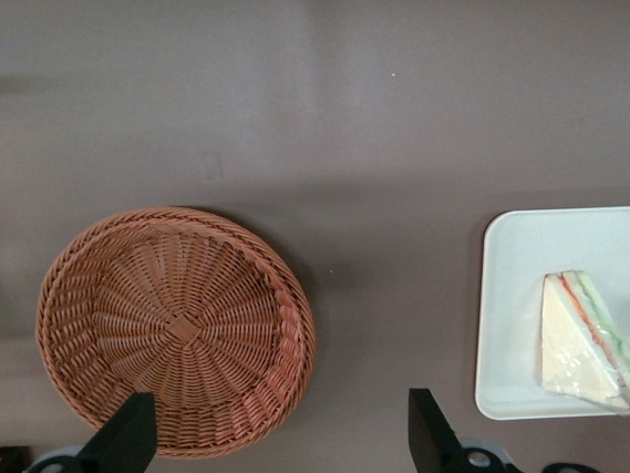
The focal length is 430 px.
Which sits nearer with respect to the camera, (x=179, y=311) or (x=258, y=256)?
(x=258, y=256)

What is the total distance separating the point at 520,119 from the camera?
46.3 centimetres

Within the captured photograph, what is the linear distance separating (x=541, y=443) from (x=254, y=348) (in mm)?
395

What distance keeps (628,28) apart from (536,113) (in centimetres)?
11.8

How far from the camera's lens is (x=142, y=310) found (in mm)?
490

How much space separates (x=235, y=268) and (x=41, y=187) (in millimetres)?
234

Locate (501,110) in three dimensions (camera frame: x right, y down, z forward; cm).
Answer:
(19.9, -13.5, 46.0)

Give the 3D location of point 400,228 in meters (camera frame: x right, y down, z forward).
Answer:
(0.097, -0.009, 0.488)

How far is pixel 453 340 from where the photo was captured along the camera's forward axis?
520 mm

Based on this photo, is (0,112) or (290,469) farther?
(290,469)

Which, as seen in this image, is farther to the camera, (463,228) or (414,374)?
(414,374)

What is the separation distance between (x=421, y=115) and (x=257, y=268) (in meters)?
0.244

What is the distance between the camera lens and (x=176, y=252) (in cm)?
47.8

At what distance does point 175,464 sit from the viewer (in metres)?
0.557

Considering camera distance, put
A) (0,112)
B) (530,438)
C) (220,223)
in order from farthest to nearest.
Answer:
(530,438), (0,112), (220,223)

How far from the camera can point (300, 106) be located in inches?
18.01

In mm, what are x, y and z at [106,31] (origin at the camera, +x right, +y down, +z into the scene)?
(-214, -211, 438)

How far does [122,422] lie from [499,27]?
1.590 feet

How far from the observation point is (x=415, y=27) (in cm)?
44.1

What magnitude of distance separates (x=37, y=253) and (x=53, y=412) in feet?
0.689

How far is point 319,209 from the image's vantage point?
48.3 cm

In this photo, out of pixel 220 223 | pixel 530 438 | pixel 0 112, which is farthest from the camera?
pixel 530 438

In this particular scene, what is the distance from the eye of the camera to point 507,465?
0.101 meters
